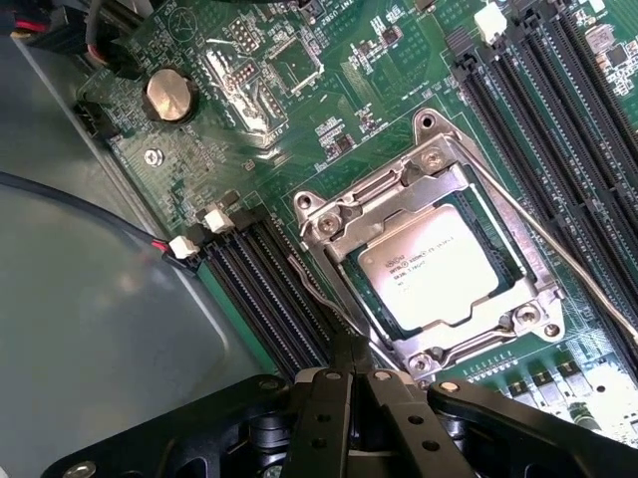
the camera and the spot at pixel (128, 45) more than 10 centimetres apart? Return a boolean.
true
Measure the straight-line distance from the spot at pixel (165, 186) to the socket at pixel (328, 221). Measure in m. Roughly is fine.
0.08 metres
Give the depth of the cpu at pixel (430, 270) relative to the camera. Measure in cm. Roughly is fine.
15 centimetres
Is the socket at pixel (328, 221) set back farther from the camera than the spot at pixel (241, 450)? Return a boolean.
true
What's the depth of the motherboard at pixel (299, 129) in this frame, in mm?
156 millimetres
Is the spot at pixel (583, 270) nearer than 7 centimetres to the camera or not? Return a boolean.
false
